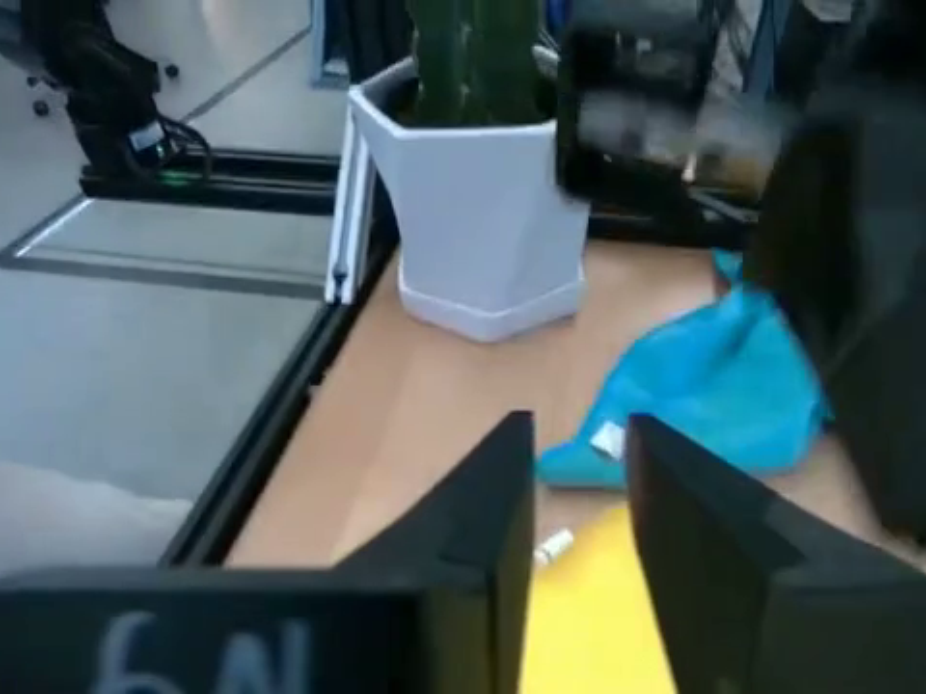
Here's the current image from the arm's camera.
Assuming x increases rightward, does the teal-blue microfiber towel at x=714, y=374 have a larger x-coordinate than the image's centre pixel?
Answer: Yes.
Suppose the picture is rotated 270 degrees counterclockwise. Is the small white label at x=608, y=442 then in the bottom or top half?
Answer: Bottom.
